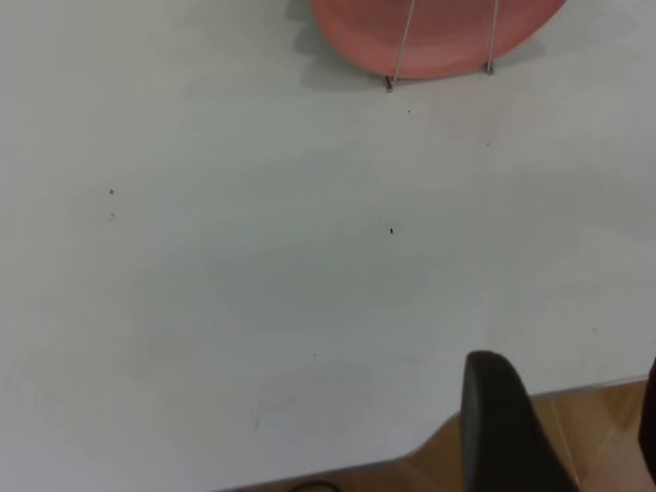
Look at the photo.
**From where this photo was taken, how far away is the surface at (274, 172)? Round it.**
Roughly 48 centimeters.

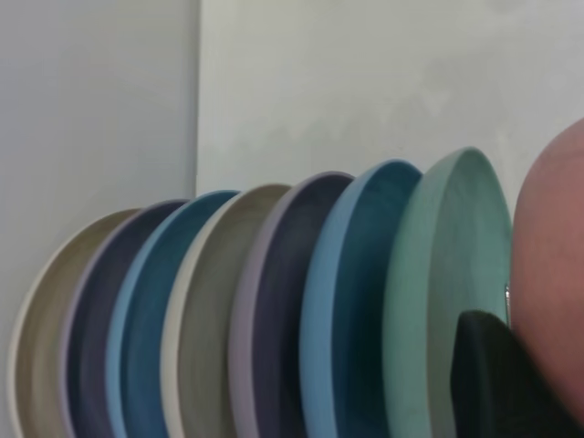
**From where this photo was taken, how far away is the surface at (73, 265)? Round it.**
Roughly 33 centimeters.

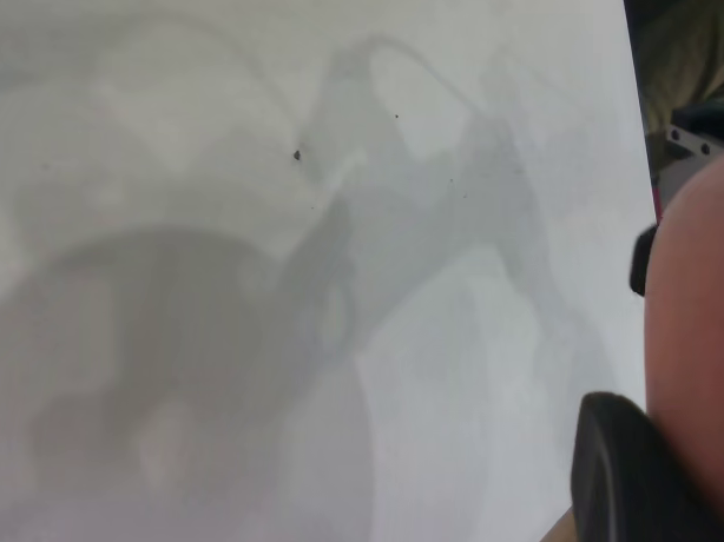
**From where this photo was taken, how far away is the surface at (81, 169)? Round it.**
Roughly 25 centimeters.

